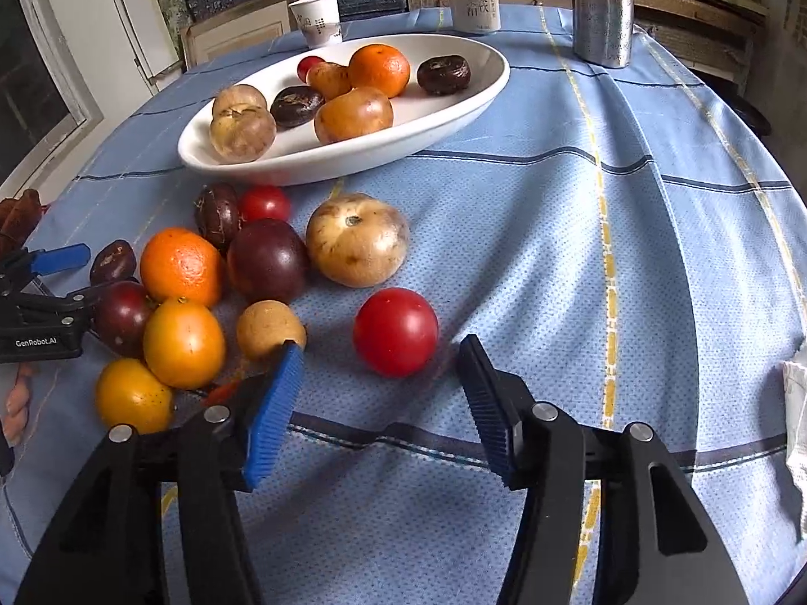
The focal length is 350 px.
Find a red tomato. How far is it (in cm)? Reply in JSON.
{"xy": [396, 330], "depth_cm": 10.8}
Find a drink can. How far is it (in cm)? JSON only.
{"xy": [473, 0], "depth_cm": 32.9}
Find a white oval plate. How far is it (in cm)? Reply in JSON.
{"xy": [323, 169], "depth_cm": 16.3}
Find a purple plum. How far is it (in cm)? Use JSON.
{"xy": [267, 260], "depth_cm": 13.5}
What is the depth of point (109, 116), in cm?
100.6
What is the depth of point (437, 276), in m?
0.150
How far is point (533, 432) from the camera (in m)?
0.068
